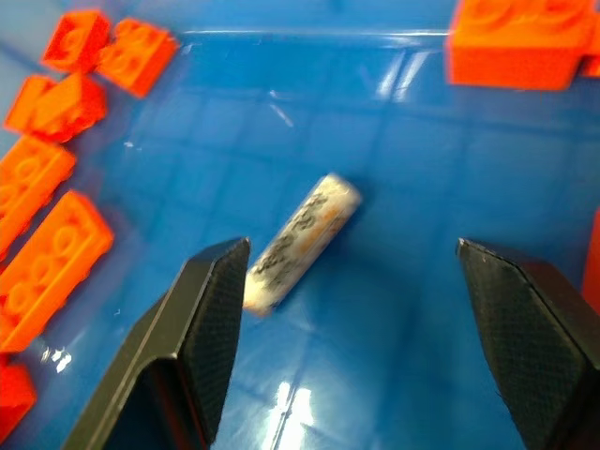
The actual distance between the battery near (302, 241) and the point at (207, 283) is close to 2 inches.
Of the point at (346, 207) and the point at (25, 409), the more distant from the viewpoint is the point at (25, 409).
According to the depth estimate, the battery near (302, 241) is 4 inches from the camera.
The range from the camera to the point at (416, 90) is 5 inches.
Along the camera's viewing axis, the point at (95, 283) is 6 inches out.
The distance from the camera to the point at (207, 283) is 3 inches.
